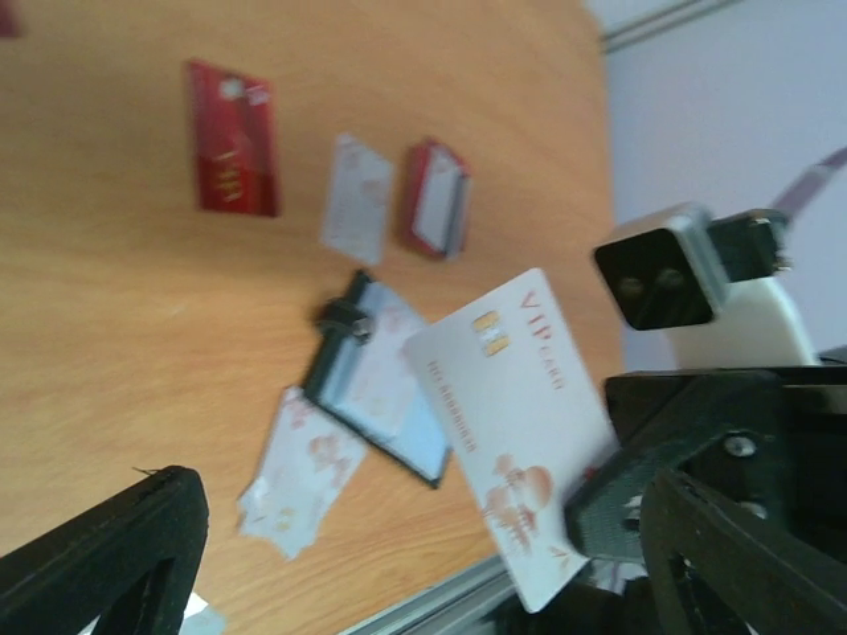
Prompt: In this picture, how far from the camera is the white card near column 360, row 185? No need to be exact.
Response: approximately 38 cm

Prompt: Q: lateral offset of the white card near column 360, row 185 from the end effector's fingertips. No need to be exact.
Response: left 5 cm

